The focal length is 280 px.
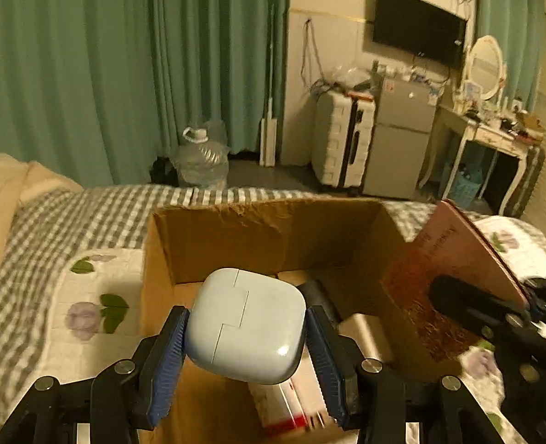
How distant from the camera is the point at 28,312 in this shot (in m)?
0.216

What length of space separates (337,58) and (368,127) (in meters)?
0.564

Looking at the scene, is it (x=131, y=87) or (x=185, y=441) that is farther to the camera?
(x=131, y=87)

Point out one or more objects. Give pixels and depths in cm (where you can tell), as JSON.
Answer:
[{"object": "water jug", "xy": [202, 156]}, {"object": "white suitcase", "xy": [342, 138], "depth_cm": 155.5}, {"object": "pale blue rounded case", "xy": [246, 324], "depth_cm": 9.7}, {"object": "thin pink book", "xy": [455, 267], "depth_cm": 11.5}, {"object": "silver cylinder", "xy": [368, 331], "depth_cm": 23.0}, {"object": "small fridge", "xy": [400, 143], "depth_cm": 157.2}]

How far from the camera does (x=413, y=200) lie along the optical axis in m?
1.865

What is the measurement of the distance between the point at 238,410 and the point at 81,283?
0.211 meters

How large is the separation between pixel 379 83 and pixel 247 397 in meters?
1.664

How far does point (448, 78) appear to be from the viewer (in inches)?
63.25

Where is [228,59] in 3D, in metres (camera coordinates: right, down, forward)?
(-0.271, -1.101, 1.677)

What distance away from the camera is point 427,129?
1.517 m

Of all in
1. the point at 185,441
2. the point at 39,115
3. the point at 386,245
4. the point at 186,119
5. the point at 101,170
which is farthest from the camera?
the point at 186,119

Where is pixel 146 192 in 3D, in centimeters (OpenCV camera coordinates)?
(-19.7, -4.8, 41.2)

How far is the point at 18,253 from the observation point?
0.287 m

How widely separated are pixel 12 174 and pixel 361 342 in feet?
2.106

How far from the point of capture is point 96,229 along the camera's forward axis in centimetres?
32.9

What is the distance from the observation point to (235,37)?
1588 millimetres

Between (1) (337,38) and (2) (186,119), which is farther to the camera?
(2) (186,119)

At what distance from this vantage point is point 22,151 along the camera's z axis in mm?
698
